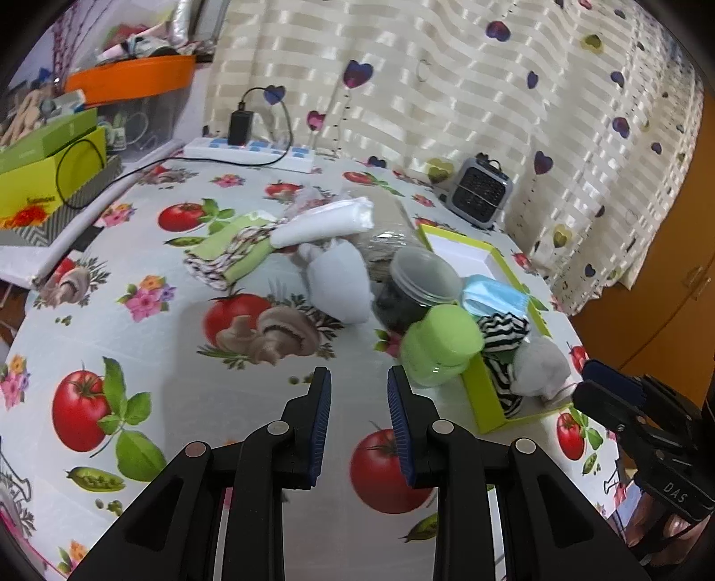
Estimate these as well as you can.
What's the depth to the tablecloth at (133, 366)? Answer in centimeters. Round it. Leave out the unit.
16
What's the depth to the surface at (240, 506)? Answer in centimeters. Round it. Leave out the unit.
5
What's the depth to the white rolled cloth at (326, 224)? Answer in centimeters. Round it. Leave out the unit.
23
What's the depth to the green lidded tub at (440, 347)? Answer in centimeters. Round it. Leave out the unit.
19
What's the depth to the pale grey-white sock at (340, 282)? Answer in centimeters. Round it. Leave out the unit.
23
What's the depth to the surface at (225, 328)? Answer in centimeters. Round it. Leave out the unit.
21
